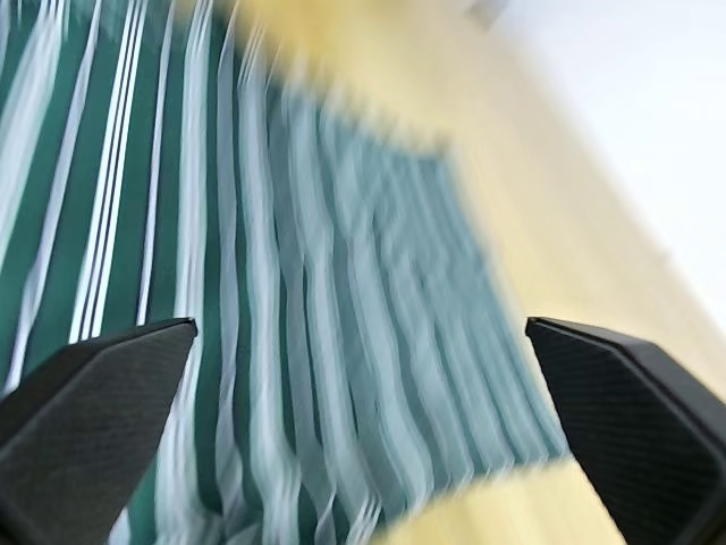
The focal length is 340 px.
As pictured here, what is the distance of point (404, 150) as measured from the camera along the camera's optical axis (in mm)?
380

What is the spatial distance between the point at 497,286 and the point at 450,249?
5.9cm

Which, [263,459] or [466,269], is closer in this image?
[263,459]

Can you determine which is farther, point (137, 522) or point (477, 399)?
point (477, 399)

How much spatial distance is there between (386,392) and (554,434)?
5.61 inches

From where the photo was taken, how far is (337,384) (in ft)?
0.617

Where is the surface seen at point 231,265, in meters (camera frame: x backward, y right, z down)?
(-0.195, -0.074, -0.016)

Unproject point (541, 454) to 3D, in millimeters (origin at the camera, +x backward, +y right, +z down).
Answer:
(-235, 122, 109)

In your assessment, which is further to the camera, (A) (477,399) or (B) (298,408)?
(A) (477,399)

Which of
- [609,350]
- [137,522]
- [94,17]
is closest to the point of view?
[609,350]

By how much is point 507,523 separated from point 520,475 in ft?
0.109

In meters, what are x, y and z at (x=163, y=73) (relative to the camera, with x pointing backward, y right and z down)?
(-0.233, -0.135, -0.150)

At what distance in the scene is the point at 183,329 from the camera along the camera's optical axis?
0.291ft

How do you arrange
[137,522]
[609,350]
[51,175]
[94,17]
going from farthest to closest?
[94,17] → [51,175] → [137,522] → [609,350]

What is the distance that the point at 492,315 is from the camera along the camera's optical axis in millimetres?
295

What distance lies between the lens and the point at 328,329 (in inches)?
7.93

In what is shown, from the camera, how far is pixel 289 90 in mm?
307

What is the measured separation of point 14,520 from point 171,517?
0.364 ft

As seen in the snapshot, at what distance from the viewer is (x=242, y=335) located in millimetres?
179

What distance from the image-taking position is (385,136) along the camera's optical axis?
371 mm

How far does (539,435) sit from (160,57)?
0.374 m

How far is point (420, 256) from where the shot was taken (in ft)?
0.941

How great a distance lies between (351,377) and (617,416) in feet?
0.469
